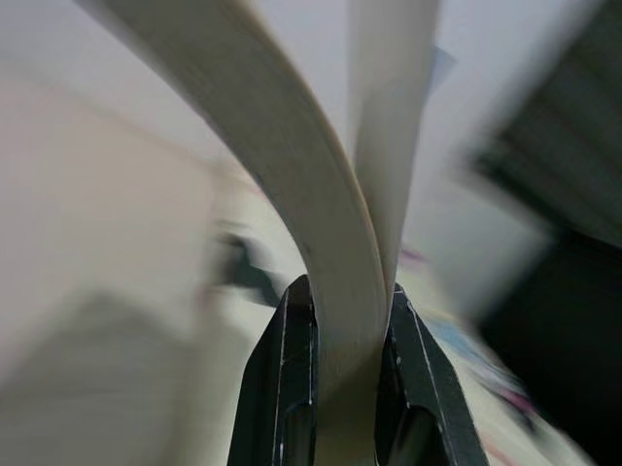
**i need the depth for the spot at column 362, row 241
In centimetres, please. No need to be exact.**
It's 6cm away.

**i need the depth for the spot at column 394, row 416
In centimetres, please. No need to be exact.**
It's 7cm away.

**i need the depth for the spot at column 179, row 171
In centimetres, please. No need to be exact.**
It's 86cm away.

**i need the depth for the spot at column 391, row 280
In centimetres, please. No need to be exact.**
It's 7cm away.

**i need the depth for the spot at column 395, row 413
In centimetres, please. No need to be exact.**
It's 7cm away.

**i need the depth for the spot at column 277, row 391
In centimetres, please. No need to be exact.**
It's 6cm away.

